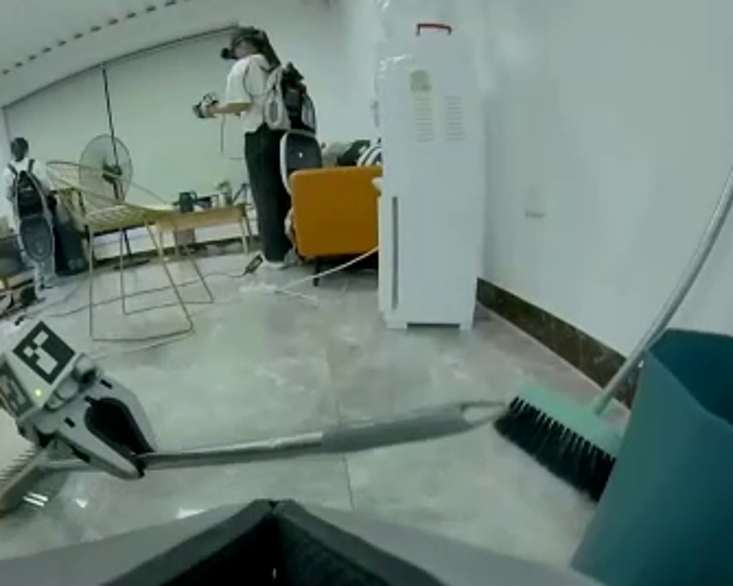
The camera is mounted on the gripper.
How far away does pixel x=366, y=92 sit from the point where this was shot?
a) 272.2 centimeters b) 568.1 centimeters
a) 272.2 centimeters
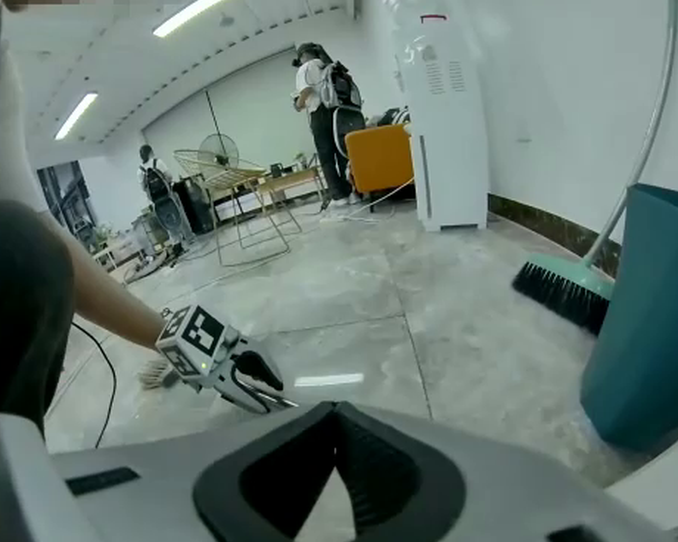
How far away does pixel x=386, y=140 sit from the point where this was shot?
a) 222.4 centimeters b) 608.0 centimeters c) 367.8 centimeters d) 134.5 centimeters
d) 134.5 centimeters
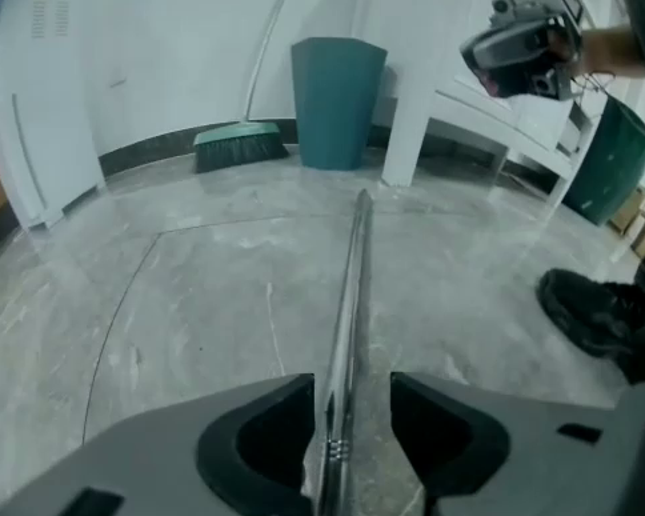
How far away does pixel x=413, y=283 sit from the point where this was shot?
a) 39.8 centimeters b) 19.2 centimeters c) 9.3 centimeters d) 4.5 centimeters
b) 19.2 centimeters
